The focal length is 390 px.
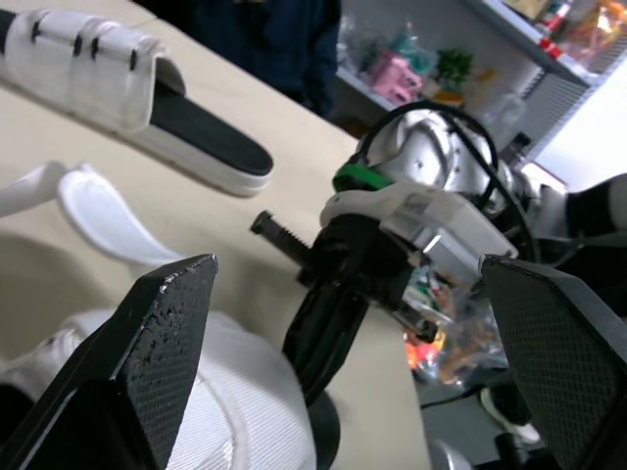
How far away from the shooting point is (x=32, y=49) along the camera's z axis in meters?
0.277

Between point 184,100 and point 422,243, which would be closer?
point 422,243

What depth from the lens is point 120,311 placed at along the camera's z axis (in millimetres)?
66

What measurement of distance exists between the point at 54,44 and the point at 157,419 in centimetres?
31.7

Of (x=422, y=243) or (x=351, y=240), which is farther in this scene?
(x=351, y=240)

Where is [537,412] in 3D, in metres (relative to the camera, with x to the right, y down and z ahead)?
(0.046, 0.037, 0.077)

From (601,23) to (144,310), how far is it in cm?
163.0

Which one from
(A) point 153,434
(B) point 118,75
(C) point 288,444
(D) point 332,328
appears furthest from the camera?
(B) point 118,75

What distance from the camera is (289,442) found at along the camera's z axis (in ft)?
0.459

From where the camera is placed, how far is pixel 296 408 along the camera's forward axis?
0.520 feet

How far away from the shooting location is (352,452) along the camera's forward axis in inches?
8.01

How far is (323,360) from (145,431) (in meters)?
0.137

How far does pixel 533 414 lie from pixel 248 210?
295 mm

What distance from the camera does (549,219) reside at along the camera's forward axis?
0.336 meters

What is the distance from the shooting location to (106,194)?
0.178 meters

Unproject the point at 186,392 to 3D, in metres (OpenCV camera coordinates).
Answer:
(-0.028, 0.034, 0.082)

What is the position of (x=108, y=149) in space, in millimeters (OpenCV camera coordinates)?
(-163, -67, 300)

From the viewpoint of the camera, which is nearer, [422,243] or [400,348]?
[422,243]

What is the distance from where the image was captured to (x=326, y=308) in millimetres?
201

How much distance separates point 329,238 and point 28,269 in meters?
0.156

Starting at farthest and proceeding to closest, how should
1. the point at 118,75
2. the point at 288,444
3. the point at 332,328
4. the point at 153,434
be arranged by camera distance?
the point at 118,75
the point at 332,328
the point at 288,444
the point at 153,434

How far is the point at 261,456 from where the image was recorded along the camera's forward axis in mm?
125

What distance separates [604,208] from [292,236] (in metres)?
0.274
